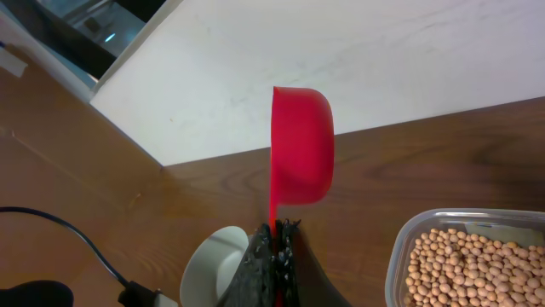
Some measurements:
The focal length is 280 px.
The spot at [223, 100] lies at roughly 632mm from the camera.
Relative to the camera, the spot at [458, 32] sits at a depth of 337mm.
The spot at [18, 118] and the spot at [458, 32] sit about 1127mm from each other.
